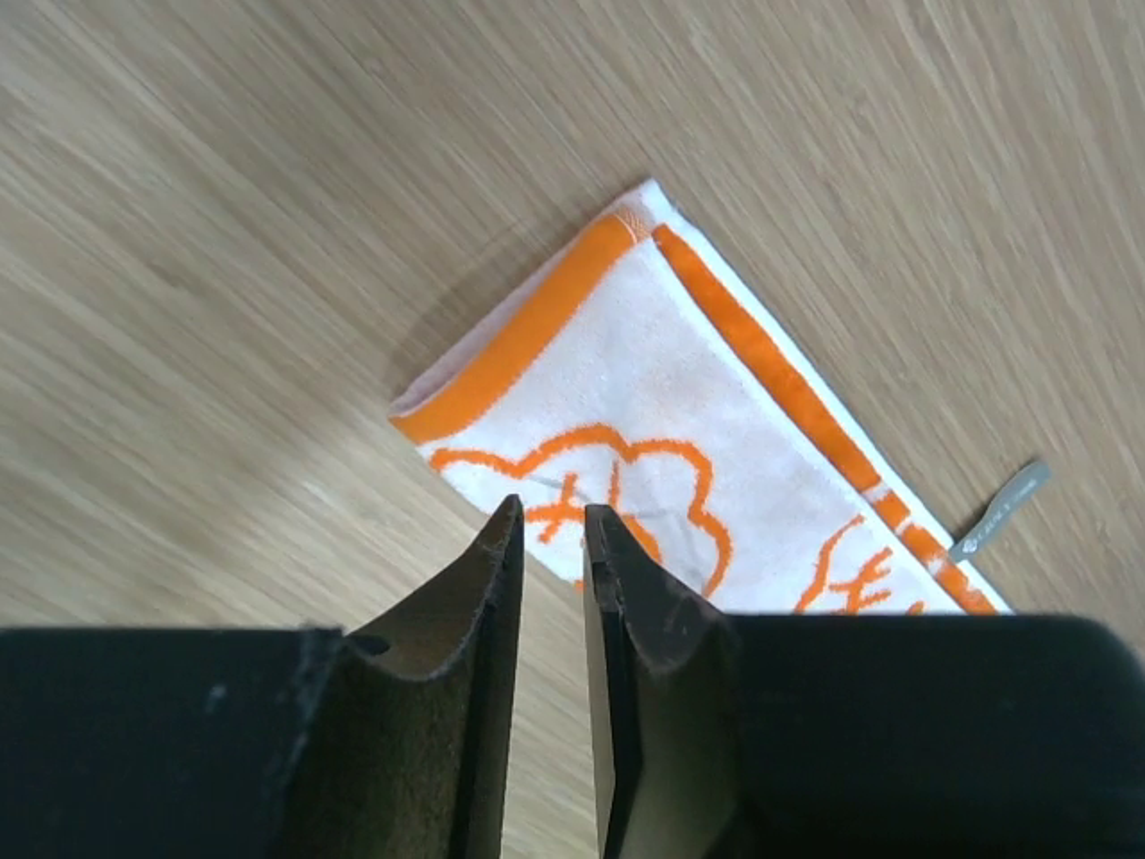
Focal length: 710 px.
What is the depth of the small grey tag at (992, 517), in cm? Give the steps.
Actual size ≈ 6.6 cm
Edge pixels: (951, 560), (1046, 462)
Size in pixels = √((1046 − 951)² + (560 − 462)²) = 136 px
Distance = focal length × actual size / size in pixels = 710 × 6.6 / 136 = 34.5 cm
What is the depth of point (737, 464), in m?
0.29
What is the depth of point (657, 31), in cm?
22.5
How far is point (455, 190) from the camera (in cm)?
22.6
